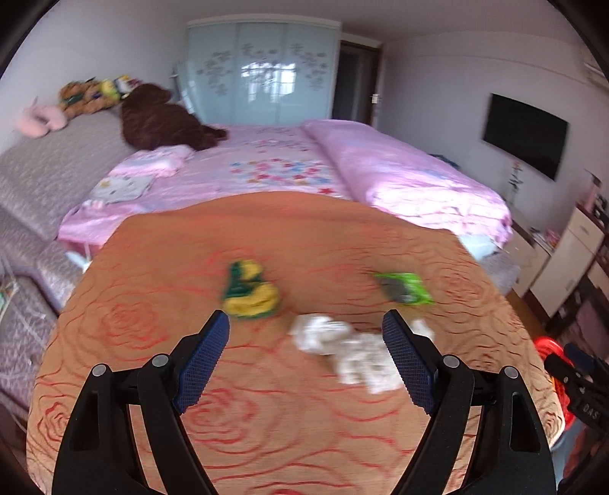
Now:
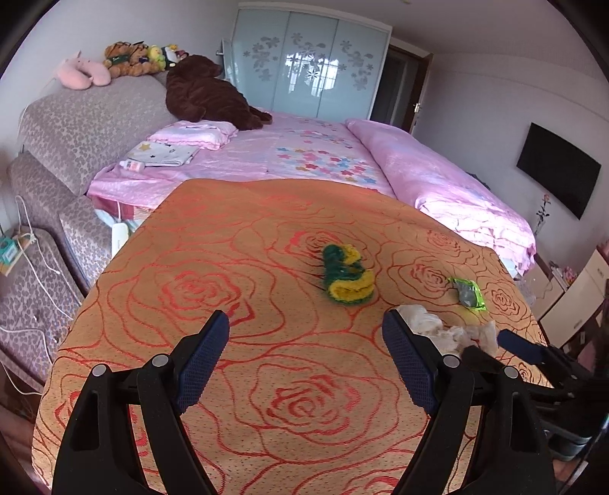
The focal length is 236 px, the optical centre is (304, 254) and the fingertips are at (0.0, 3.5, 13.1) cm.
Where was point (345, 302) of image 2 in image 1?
[248, 317]
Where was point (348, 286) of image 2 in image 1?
[240, 302]
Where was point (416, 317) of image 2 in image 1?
[310, 327]
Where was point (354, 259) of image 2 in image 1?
[250, 274]
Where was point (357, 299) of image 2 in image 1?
[260, 313]
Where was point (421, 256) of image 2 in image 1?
[351, 255]
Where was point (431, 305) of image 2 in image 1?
[354, 307]
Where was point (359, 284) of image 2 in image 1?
[253, 299]
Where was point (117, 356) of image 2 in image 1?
[73, 379]
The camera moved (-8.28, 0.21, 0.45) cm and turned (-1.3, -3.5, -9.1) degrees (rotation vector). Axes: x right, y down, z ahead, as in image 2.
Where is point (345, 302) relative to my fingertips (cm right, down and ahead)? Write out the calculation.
In image 1: (248, 317)
Lens distortion: small
Corrected for the turn = (248, 317) rotated by (1.3, 3.5, 9.1) degrees = (255, 302)
Shift in x = 255 - 345 = -90 px
Pixels from centre = 255 - 304 = -49 px
Depth = (focal length · move right - pixels from centre · move ahead) / shift = (236 · (-8.28) - (-49) · 0.45) / (-90) = (-1954.08 - (-22.05)) / (-90) = -1932.03 / (-90) = 21.5 cm
Right of the camera ≈ 3.9 cm
Down from the camera ≈ 4.6 cm
From the fingertips = (right, down, depth) - fingertips = (3.9, 4.6, 21.5) - (0.0, 3.5, 13.1) = (3.9, 1.1, 8.4) cm
Is that point where the fingertips would close? no
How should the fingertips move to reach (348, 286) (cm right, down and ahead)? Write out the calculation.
In image 1: (240, 302)
Lens distortion: small
Corrected for the turn = (240, 302) rotated by (1.3, 3.5, 9.1) degrees = (249, 286)
Shift in x = 249 - 348 = -99 px
Pixels from centre = 249 - 304 = -55 px
Depth = (focal length · move right - pixels from centre · move ahead) / shift = (236 · (-8.28) - (-55) · 0.45) / (-99) = (-1954.08 - (-24.75)) / (-99) = -1929.33 / (-99) = 19.5 cm
Right of the camera = (x - centre x) · depth / focal length = (348 - 304) · 19.5 / 236 = 3.6 cm
Down from the camera = (y - centre y) · depth / focal length = (286 - 254) · 19.5 / 236 = 2.6 cm
From the fingertips = (right, down, depth) - fingertips = (3.6, 2.6, 19.5) - (0.0, 3.5, 13.1) = (3.6, -0.9, 6.4) cm
Is that point where the fingertips would close? no
